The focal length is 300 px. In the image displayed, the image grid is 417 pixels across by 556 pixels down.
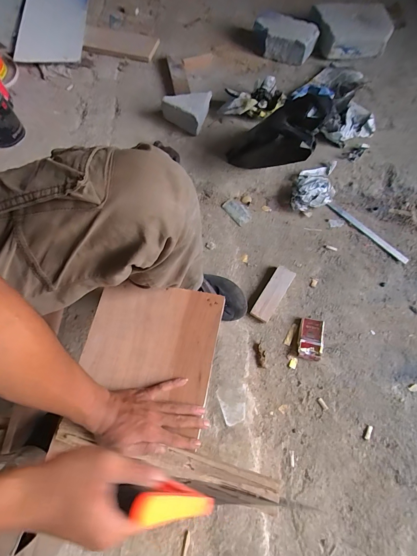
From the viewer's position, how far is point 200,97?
2.941 ft

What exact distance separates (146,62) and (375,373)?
1.192m

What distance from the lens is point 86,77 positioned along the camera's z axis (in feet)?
3.351

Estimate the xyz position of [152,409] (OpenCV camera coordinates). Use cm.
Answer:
(-8.5, 20.0, 45.7)

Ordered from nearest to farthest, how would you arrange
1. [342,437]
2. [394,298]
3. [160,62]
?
[342,437] → [394,298] → [160,62]

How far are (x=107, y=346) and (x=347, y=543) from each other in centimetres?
62.1

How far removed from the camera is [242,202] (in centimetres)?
87.9

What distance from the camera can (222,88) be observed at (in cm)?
102.6

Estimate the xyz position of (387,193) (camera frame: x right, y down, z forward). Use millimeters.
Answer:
(533, -251, 896)

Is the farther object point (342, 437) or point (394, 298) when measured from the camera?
point (394, 298)

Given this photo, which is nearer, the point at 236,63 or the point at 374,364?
the point at 374,364

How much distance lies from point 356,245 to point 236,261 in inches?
13.30

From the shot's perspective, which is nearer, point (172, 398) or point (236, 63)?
point (172, 398)

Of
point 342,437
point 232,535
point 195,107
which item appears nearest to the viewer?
point 232,535

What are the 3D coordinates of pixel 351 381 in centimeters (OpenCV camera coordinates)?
(33.9, 24.6, 71.3)

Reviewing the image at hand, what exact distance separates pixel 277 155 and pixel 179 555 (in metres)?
0.905

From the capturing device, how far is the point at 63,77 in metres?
1.017

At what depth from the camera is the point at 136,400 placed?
1.507 feet

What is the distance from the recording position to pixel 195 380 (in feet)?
1.641

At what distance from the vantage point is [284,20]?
104.7 cm

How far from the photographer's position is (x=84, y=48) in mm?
1053

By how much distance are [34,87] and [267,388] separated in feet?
3.916

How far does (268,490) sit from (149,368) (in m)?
0.251
